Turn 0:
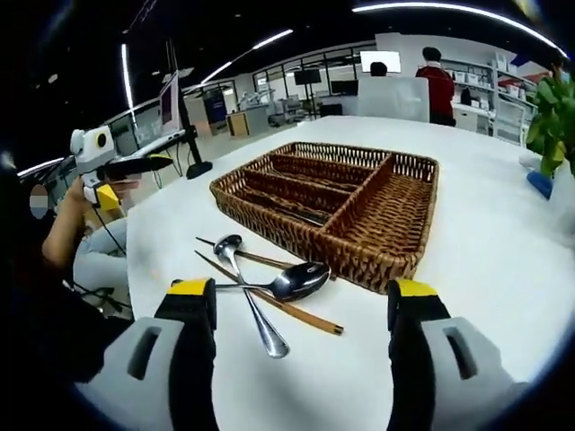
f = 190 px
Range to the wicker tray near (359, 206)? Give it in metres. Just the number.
0.248

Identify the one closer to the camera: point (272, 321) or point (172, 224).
point (272, 321)

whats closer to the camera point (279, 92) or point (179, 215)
point (179, 215)

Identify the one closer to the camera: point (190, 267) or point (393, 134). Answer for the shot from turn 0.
point (190, 267)

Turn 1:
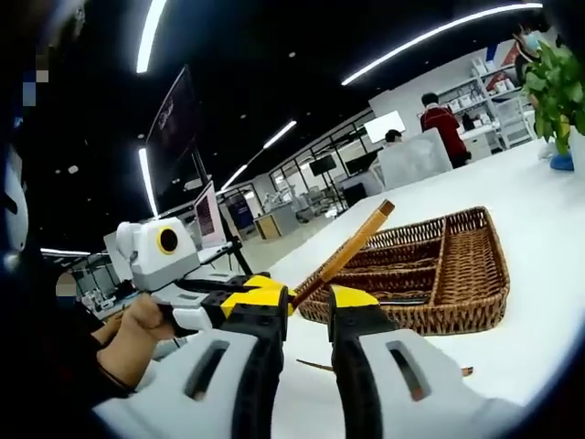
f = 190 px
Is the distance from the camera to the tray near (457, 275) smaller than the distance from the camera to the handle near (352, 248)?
No

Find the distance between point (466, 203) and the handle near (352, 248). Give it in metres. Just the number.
0.556

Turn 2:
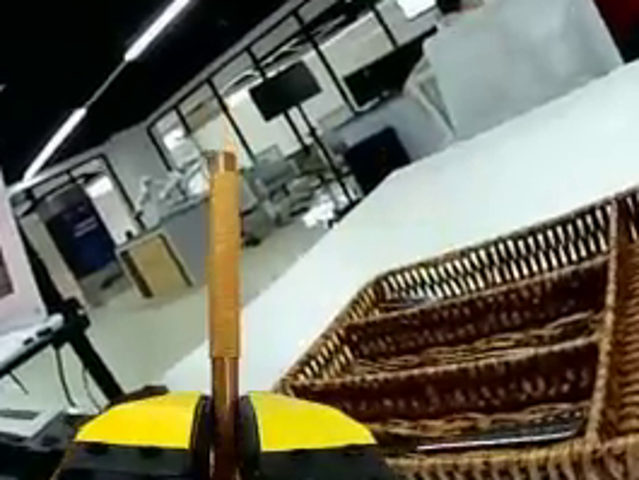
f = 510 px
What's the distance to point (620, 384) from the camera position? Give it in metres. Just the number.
0.247

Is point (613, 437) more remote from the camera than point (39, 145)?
No

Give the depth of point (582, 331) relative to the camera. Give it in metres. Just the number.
0.322

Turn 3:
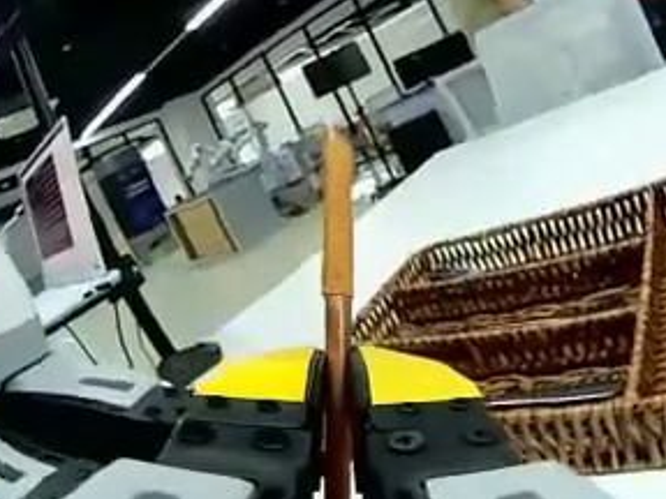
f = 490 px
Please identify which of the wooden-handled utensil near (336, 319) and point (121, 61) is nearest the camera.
wooden-handled utensil near (336, 319)

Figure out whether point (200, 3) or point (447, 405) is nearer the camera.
point (447, 405)

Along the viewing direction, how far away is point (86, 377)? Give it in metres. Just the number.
0.167

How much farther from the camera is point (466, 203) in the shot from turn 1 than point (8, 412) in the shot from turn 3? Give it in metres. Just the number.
0.273

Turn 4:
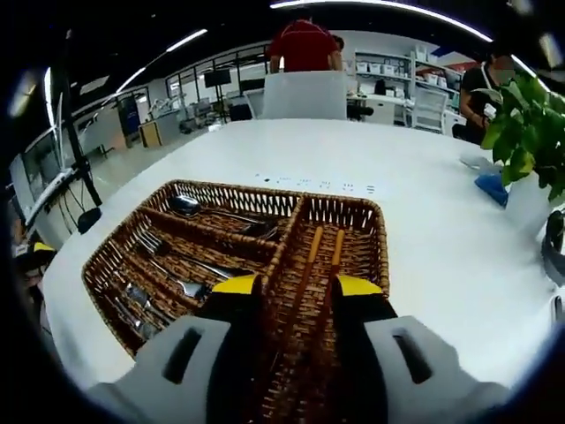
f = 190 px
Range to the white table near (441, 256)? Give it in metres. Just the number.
0.193

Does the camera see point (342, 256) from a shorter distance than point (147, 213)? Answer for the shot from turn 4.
Yes

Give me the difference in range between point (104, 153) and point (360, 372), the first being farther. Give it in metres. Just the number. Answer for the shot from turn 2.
4.656

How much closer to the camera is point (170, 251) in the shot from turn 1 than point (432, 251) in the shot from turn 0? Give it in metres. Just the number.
0.030

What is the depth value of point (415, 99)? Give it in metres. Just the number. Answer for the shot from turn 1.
3.665

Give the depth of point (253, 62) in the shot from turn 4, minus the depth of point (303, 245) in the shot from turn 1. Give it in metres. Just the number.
3.111

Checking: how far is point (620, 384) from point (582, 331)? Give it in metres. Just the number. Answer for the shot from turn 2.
0.078

